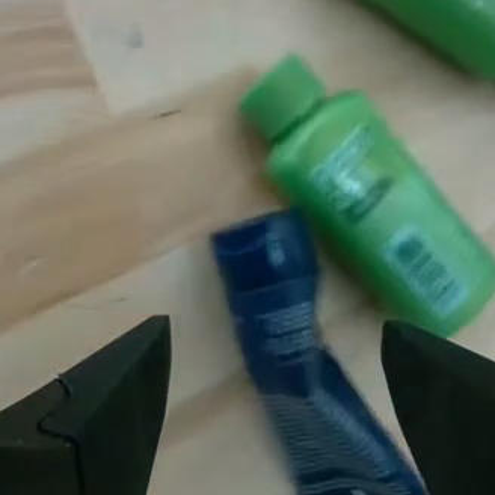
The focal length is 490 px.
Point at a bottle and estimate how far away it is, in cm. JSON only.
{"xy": [344, 171], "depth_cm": 13.9}
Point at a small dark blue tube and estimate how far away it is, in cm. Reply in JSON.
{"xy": [355, 479], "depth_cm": 13.9}
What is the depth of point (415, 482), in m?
0.14
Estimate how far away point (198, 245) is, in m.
0.15
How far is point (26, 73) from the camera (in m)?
0.14
